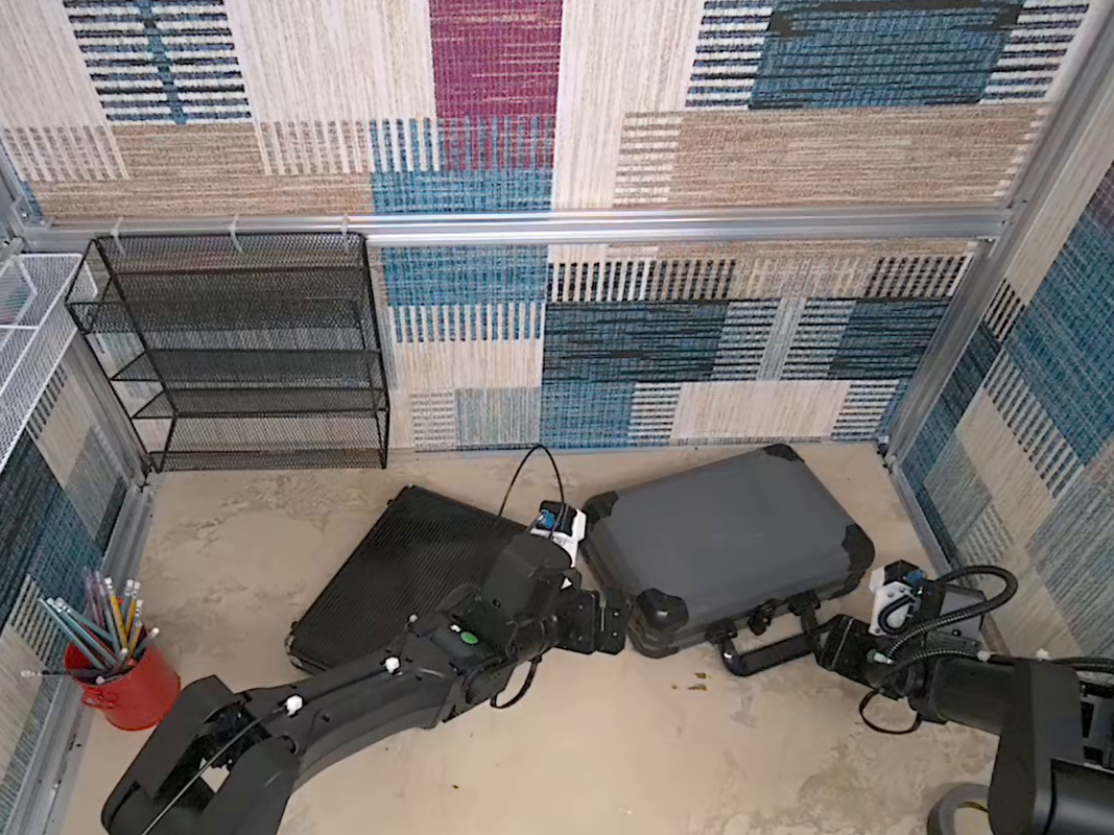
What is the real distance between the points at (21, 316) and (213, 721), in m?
0.67
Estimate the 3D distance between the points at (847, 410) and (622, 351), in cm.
38.3
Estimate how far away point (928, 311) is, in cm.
109.1
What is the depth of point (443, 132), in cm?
88.2
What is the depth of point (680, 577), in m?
0.95
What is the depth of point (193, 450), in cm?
123.9
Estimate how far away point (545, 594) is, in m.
0.68
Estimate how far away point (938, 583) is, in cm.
80.0
